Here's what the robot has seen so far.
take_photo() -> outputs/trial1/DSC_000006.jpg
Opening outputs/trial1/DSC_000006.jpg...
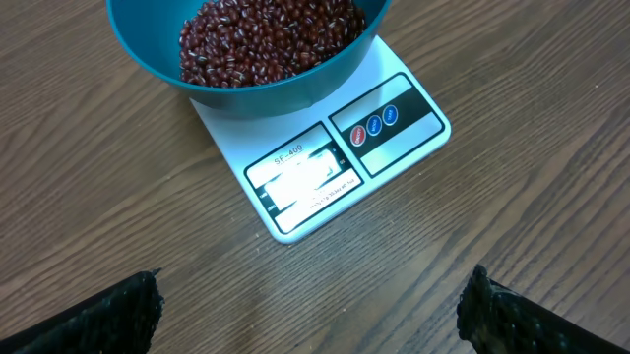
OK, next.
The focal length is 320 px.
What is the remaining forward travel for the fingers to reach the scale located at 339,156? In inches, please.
Approx. 6 inches.

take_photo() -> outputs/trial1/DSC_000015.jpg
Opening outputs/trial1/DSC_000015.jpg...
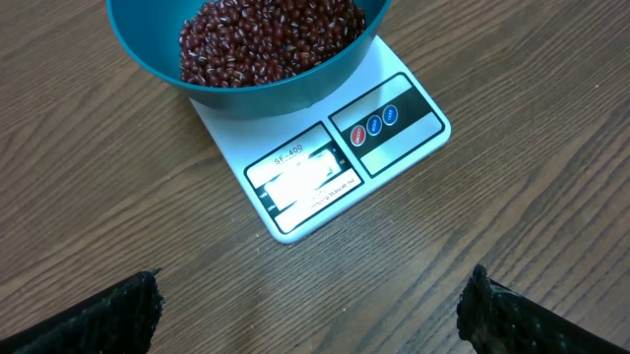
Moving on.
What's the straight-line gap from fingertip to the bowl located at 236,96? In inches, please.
Approx. 4 inches.

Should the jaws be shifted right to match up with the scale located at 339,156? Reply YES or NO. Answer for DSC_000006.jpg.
YES.

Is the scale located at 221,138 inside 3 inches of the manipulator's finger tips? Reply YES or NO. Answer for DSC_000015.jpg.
NO.

